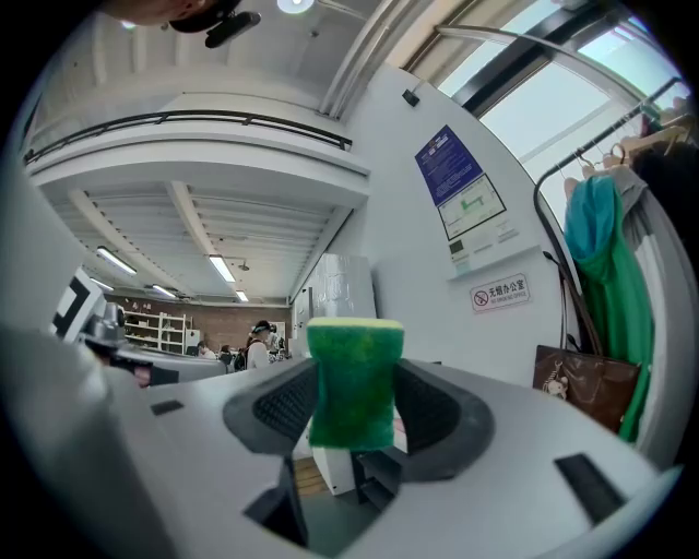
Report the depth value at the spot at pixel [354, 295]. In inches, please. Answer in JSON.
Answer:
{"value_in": 45.0}
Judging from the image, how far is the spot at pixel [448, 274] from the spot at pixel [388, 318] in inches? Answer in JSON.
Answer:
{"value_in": 23.1}
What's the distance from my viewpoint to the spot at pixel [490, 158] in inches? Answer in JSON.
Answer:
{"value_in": 20.5}
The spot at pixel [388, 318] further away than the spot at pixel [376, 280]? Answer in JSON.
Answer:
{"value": false}
